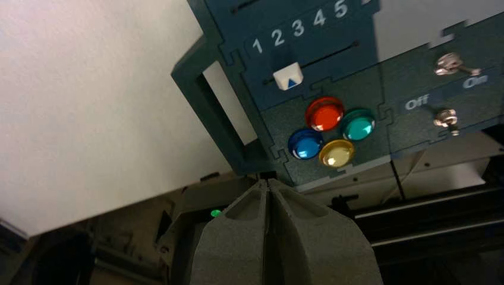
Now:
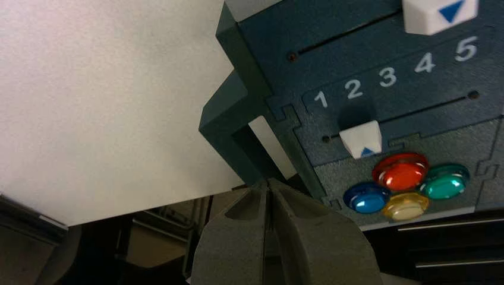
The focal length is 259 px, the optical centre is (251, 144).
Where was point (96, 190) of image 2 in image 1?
[67, 187]
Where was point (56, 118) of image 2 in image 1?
[39, 102]
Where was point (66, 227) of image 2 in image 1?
[27, 237]
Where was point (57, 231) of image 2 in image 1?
[19, 241]
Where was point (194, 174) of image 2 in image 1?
[166, 162]
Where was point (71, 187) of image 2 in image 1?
[42, 183]
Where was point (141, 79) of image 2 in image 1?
[122, 63]
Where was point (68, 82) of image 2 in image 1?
[56, 65]
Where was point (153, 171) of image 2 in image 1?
[127, 160]
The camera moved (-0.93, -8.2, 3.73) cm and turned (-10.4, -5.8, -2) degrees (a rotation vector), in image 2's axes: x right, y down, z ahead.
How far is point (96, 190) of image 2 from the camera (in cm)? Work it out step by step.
In image 1: (67, 187)
Lens distortion: small
With the camera's turn undone = (67, 187) rotated by (10.4, 5.8, 2) degrees = (105, 133)
Shift in y = 133 - 190 = -57 px
Pixels from centre = 133 - 144 = -11 px
Depth = (focal length * move down - pixels from centre * move ahead) / shift = (259 * (-8.2) - (-11) * 3.73) / (-57) = (-2123.8 - (-41.03)) / (-57) = -2082.77 / (-57) = 36.5 cm
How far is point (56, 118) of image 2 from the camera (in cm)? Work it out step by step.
In image 1: (39, 102)
Lens distortion: small
With the camera's turn undone = (39, 102) rotated by (10.4, 5.8, 2) degrees = (73, 50)
Shift in y = 50 - 118 = -68 px
Pixels from centre = 50 - 144 = -94 px
Depth = (focal length * move down - pixels from centre * move ahead) / shift = (259 * (-8.2) - (-94) * 3.73) / (-68) = (-2123.8 - (-350.62)) / (-68) = -1773.18 / (-68) = 26.1 cm
